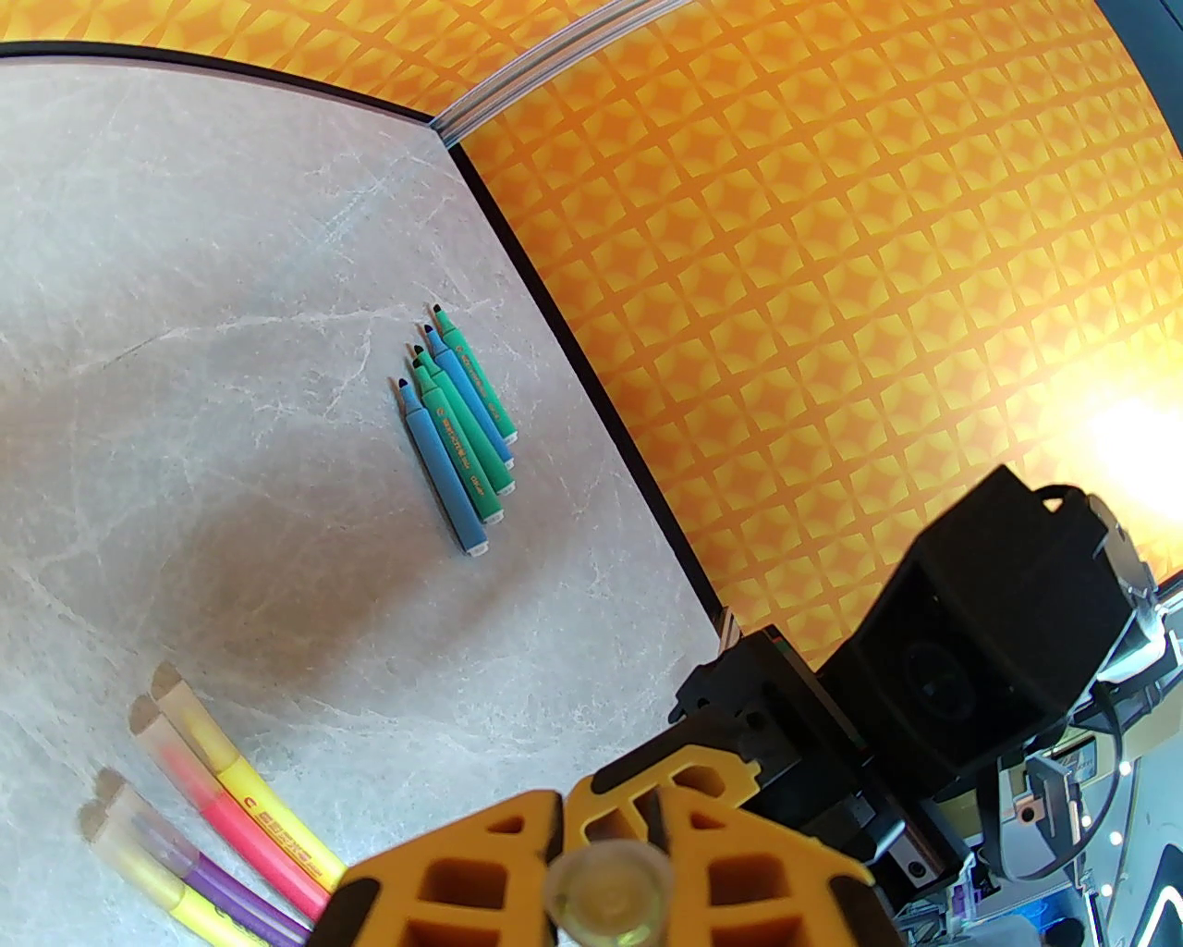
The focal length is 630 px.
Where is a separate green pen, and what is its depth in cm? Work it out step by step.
Position in the image: (491, 461)
Edges: (416, 346), (509, 492)
Size in pixels = sqrt((509 - 416)**2 + (492 - 346)**2) = 173 px
Real size ~ 12.1 cm
Depth = focal length * real size / size in pixels = 630 * 12.1 / 173 = 44.1 cm
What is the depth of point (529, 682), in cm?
38.0
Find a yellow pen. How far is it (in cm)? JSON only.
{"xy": [174, 695], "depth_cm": 18.1}
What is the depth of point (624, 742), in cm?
44.8
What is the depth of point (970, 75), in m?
0.481
